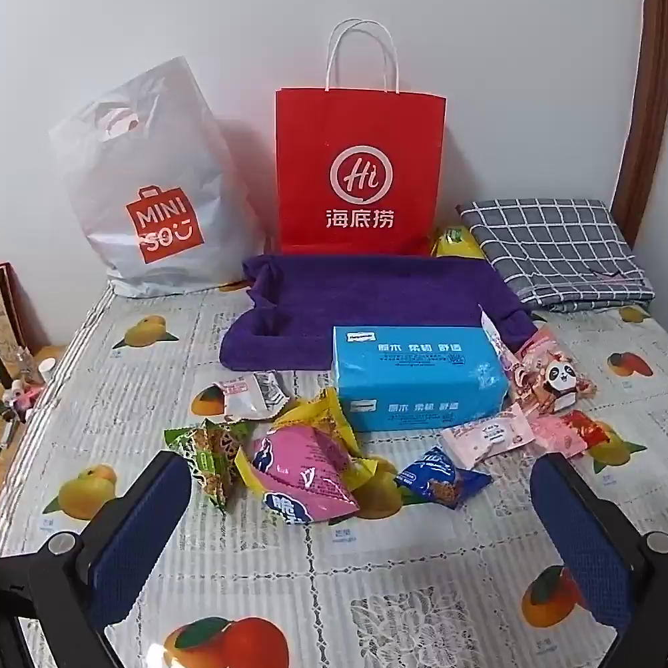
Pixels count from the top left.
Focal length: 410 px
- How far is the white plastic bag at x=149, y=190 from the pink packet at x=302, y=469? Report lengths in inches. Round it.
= 16
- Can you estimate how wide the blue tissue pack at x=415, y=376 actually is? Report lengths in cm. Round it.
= 10
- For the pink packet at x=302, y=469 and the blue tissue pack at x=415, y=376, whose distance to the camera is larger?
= blue tissue pack
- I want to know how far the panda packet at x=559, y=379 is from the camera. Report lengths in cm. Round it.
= 38
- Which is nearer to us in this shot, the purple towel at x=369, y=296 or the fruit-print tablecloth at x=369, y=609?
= fruit-print tablecloth
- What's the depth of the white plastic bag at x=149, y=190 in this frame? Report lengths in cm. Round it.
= 44
